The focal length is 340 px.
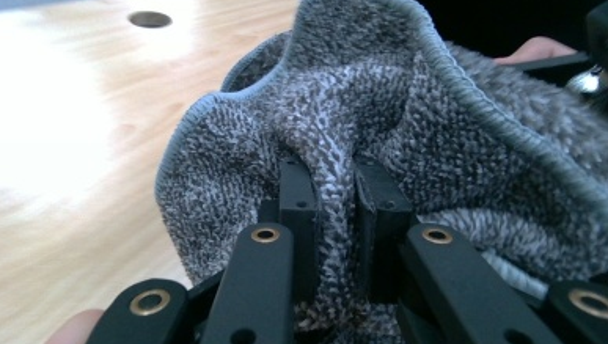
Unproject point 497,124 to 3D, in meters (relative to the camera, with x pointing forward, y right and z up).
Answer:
(0.092, 0.052, 0.013)

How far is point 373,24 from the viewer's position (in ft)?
0.378

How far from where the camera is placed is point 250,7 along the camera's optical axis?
1.631 feet

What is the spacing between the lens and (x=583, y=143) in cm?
9.4

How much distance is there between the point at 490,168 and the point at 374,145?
3.3 cm

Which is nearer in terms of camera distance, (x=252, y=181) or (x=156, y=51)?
(x=252, y=181)

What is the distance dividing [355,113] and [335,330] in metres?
0.065

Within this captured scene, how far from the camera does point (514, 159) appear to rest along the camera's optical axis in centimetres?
9.3

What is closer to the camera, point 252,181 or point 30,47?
point 252,181

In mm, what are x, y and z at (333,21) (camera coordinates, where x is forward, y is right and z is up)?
(122, 10, 53)

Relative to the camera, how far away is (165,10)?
437mm

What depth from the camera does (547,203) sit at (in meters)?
0.094

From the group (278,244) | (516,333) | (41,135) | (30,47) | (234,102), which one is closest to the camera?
(516,333)

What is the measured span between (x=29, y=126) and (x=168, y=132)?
102mm

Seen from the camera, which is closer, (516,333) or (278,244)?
(516,333)

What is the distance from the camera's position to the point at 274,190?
0.360 feet

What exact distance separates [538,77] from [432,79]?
0.101m

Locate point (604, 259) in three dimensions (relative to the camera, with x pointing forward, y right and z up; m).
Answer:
(0.089, 0.077, -0.023)

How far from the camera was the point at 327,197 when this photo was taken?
0.091 metres

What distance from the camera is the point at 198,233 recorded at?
0.124 metres

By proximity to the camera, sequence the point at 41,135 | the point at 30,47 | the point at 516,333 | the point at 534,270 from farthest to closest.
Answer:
1. the point at 30,47
2. the point at 41,135
3. the point at 534,270
4. the point at 516,333

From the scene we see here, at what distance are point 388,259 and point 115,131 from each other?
255 mm

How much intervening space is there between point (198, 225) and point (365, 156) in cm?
6.4
